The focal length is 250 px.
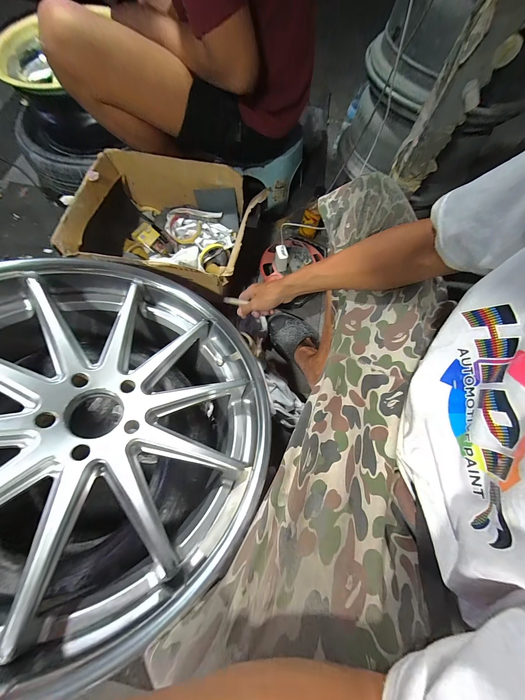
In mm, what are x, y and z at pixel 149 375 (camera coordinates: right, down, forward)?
(-190, 42, 417)

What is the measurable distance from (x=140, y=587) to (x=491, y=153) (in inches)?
69.69

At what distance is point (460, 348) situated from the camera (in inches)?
11.25

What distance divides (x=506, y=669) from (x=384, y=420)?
21.5 centimetres

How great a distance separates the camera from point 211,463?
38.1 centimetres

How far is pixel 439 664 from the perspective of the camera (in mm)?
165

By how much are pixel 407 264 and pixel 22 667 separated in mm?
627

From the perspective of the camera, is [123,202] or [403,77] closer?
[403,77]

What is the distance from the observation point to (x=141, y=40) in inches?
18.77

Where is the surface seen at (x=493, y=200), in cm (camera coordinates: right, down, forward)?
(21.2, -13.7, 22.7)

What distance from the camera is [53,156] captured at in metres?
0.762

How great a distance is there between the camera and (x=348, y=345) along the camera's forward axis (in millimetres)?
381

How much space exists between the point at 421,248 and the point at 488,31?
306 mm

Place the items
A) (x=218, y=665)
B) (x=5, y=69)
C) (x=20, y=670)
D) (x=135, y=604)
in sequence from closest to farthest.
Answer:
(x=218, y=665)
(x=20, y=670)
(x=135, y=604)
(x=5, y=69)

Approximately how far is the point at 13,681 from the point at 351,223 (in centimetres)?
67.1

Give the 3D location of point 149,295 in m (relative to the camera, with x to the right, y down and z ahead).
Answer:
(-0.244, -0.118, 0.532)

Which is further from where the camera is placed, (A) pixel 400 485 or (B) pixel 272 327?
(B) pixel 272 327

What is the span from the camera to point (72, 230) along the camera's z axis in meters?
0.569

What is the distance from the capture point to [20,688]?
0.724ft

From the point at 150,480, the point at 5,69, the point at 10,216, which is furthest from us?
the point at 10,216

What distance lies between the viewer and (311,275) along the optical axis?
17.05 inches

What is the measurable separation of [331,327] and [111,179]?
2.313 ft

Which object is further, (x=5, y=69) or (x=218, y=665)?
(x=5, y=69)
